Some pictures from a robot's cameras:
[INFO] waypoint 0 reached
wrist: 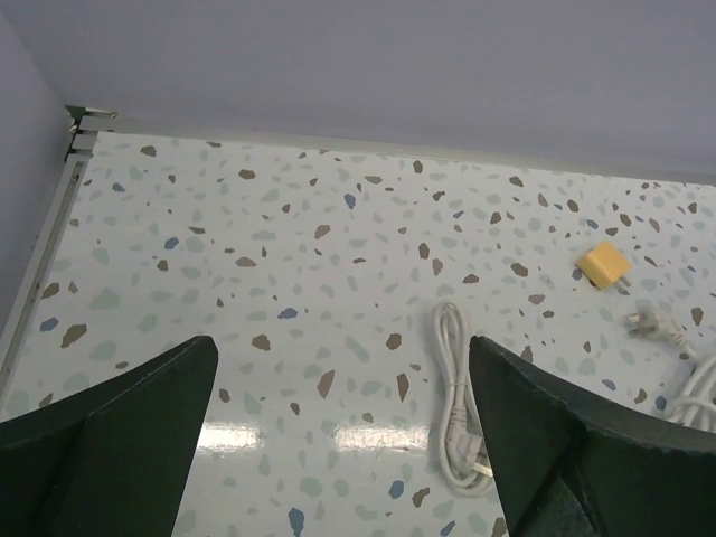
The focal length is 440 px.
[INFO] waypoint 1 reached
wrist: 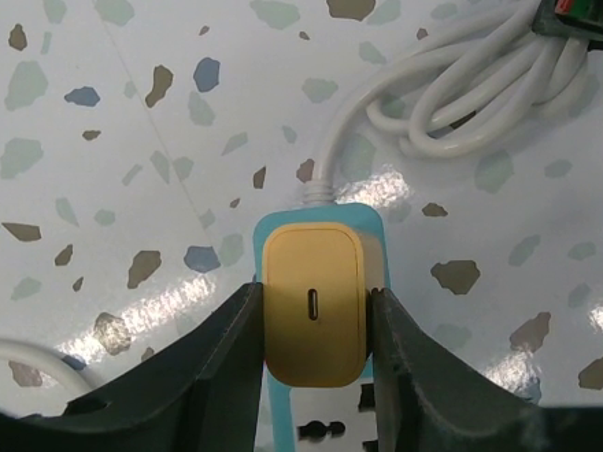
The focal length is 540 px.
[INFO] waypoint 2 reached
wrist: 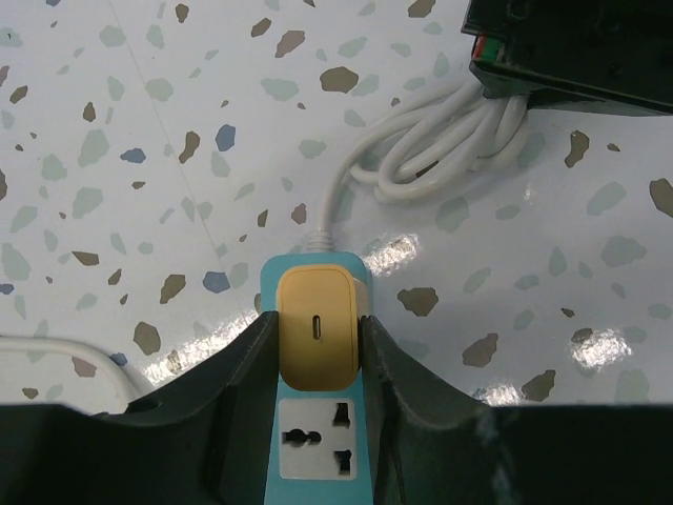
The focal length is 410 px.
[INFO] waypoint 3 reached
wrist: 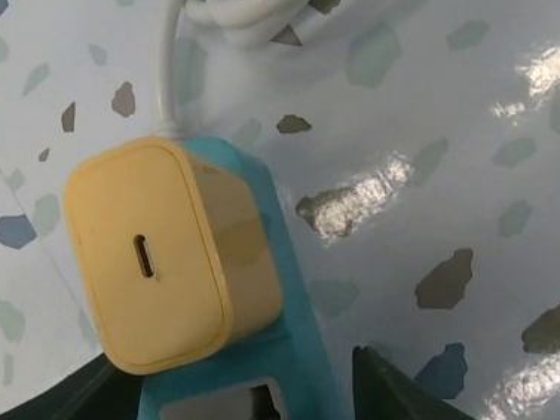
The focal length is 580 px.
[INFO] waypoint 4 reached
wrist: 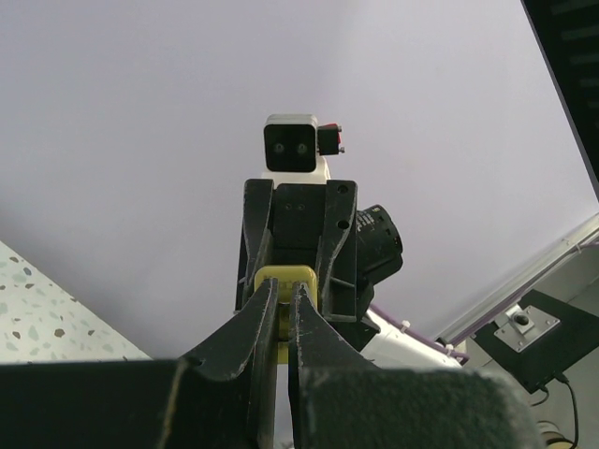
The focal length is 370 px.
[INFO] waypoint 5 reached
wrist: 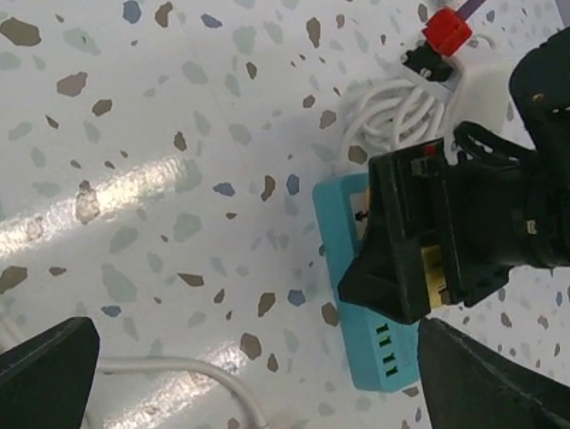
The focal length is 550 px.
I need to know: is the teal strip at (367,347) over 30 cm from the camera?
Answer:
Yes.
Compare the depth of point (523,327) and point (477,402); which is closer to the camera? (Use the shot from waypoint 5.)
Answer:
It looks like point (477,402) is nearer.
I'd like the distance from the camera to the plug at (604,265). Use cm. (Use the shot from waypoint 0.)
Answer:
The depth is 48.4 cm.
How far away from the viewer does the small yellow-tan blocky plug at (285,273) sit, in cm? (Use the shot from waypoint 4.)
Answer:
Around 15.6 cm.
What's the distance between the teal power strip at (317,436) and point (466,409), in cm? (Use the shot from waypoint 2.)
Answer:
Approximately 11.6 cm.
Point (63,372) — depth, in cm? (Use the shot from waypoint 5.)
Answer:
Maybe 12.4 cm.
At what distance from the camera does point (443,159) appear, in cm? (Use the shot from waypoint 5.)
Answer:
It's 30.6 cm away.
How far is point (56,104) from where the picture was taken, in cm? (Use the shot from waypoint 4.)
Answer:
Close to 56.7 cm.
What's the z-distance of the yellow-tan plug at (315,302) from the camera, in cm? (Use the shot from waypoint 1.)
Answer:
14.0 cm.
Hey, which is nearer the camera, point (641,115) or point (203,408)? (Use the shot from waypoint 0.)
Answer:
Point (203,408) is the nearer one.
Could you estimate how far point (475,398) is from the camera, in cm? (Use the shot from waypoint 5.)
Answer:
10.2 cm from the camera.
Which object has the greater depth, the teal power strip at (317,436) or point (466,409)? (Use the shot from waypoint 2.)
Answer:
The teal power strip at (317,436) lies farther out.
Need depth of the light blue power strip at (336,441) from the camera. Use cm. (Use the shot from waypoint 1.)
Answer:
About 16.9 cm.
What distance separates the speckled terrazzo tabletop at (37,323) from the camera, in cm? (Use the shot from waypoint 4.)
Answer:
That's 53.7 cm.
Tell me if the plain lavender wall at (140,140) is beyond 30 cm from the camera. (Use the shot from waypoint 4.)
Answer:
Yes.
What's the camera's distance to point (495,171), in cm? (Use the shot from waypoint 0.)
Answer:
55.8 cm, roughly.
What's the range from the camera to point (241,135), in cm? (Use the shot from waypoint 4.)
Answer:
63.3 cm from the camera.
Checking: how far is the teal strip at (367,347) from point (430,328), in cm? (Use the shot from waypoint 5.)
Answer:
Roughly 26.5 cm in a straight line.
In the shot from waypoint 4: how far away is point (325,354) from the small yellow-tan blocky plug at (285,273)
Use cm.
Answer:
Estimated: 7.9 cm.
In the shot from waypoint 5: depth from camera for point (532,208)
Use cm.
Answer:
I'd say 28.1 cm.
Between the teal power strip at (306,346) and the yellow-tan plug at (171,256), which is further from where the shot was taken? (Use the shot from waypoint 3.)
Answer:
the teal power strip
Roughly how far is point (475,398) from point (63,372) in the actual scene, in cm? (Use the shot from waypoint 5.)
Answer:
My estimate is 8.9 cm.
